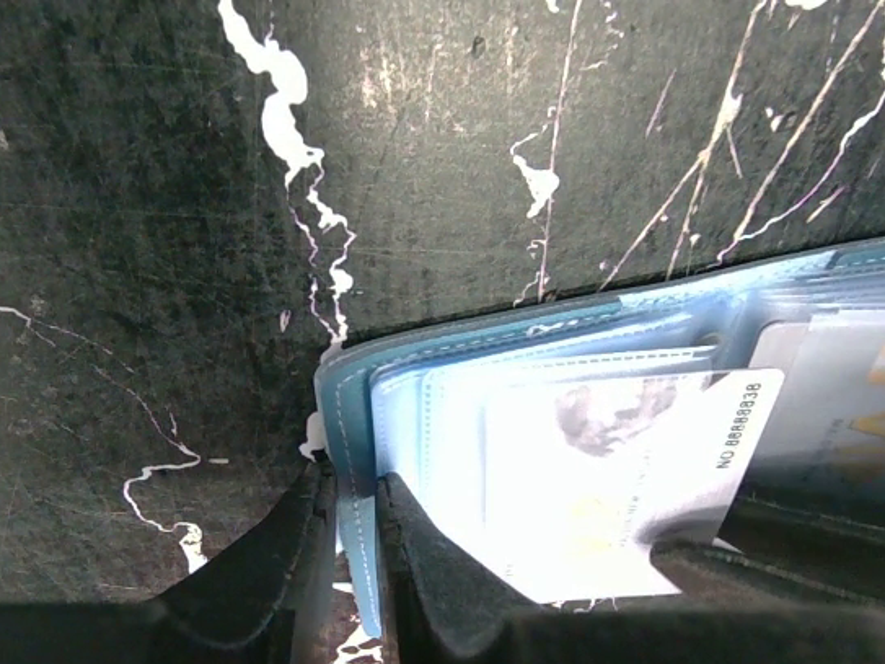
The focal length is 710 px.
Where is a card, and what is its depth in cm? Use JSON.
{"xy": [618, 452], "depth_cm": 14.5}
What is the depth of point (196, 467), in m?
0.14
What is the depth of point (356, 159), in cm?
10.2
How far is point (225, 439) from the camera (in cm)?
13.8
